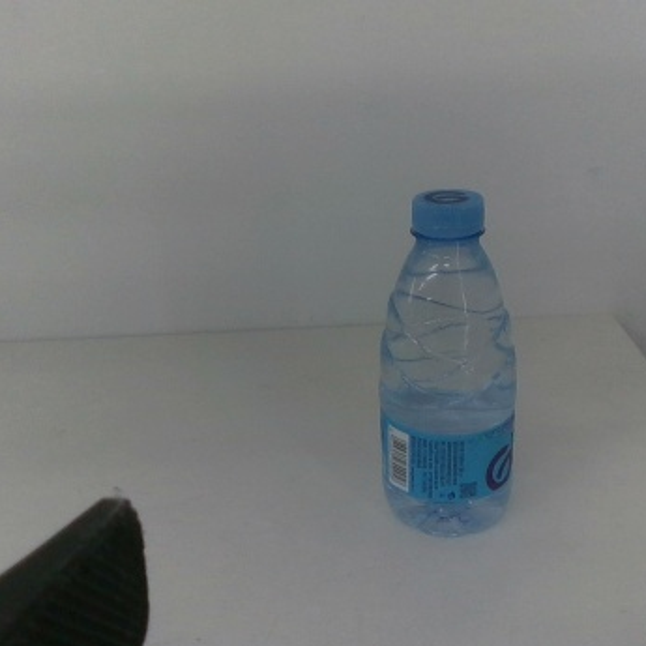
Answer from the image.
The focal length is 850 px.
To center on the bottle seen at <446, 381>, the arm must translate right.
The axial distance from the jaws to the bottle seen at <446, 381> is 10.2 in.
